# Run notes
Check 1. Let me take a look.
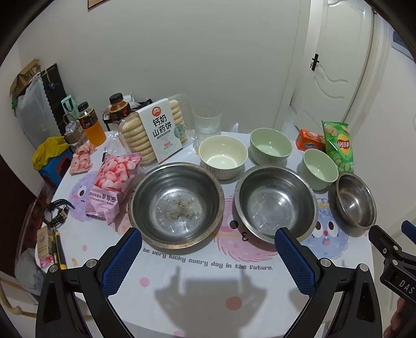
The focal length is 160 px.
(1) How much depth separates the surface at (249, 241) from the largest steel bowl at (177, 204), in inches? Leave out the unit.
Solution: 2.1
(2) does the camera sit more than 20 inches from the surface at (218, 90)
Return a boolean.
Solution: True
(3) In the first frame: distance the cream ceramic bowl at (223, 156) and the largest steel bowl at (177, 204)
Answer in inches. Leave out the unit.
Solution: 7.5
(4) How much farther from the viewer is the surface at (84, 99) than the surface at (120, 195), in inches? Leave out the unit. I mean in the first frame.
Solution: 22.3
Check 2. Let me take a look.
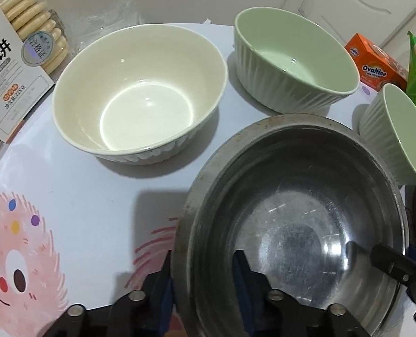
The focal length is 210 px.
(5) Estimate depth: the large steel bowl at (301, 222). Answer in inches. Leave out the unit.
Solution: 5.4
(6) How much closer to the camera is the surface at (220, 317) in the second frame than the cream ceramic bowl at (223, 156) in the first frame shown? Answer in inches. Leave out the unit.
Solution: 13.7
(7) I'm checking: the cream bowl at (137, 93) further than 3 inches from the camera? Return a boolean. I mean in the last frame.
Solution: True
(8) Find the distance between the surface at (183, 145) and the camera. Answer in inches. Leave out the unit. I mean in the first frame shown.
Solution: 18.3
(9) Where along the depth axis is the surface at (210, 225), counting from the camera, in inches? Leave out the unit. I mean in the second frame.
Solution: 4.1
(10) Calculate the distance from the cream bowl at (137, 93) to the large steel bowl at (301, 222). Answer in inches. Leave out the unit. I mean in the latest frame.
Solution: 6.7
